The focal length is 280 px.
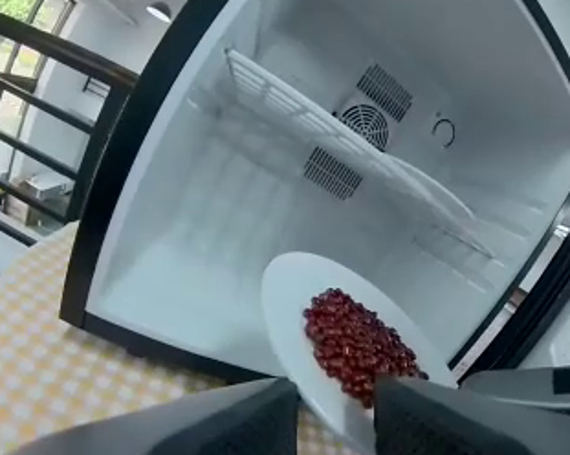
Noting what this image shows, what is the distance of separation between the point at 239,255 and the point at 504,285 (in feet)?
1.17

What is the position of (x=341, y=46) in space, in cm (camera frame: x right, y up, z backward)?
(7.0, 24.9, -33.6)

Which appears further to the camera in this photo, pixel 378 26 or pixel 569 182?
pixel 378 26

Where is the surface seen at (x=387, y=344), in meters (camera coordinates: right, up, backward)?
(0.056, -0.066, -0.141)

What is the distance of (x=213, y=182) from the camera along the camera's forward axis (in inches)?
14.82

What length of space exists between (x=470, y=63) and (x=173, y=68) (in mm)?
326

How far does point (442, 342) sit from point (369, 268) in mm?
185

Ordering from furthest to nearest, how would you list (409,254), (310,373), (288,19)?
(409,254) → (288,19) → (310,373)

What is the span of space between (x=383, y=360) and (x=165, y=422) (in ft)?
0.36

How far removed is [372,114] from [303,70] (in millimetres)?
115

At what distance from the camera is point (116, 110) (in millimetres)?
860

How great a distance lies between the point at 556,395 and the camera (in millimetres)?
87

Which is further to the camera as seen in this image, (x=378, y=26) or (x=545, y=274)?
(x=378, y=26)

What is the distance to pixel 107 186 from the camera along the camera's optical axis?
0.17 m

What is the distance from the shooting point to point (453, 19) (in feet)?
0.72

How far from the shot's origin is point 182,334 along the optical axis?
22.9 cm

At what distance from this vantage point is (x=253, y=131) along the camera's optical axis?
1.192 ft

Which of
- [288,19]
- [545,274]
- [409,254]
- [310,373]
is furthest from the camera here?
[409,254]

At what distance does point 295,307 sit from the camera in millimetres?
137

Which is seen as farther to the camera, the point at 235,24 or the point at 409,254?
the point at 409,254

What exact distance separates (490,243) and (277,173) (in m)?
0.30

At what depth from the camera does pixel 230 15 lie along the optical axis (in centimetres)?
14.5

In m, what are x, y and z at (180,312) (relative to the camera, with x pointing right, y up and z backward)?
(-0.099, -0.078, -0.249)
